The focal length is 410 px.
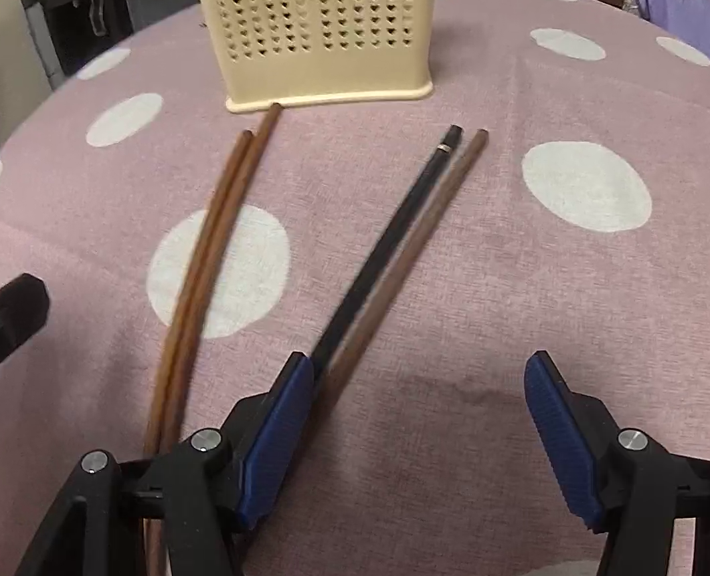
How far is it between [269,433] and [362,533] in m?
0.048

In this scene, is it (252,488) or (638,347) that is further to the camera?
(638,347)

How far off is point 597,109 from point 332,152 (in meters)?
0.172

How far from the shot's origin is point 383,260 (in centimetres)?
15.7

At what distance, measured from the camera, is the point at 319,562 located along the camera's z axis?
0.101 meters

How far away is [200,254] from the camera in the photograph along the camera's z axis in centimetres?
16.6

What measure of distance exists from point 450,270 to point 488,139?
9.0cm

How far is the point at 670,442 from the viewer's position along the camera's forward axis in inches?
4.06

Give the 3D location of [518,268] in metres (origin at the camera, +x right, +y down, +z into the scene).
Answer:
(0.063, -0.007, 0.151)

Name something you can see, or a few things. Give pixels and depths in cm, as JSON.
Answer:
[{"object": "black chopstick", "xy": [387, 236], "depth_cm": 16.4}]

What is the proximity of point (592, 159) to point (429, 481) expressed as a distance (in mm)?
178

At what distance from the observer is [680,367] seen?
0.117 metres

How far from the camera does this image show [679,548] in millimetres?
81

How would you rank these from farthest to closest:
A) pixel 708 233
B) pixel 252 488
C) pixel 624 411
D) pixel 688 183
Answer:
pixel 688 183 → pixel 708 233 → pixel 624 411 → pixel 252 488

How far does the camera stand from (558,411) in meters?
0.085

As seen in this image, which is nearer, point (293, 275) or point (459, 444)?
point (459, 444)

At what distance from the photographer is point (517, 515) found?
102 millimetres

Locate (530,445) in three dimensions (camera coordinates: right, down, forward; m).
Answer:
(0.053, 0.051, 0.113)
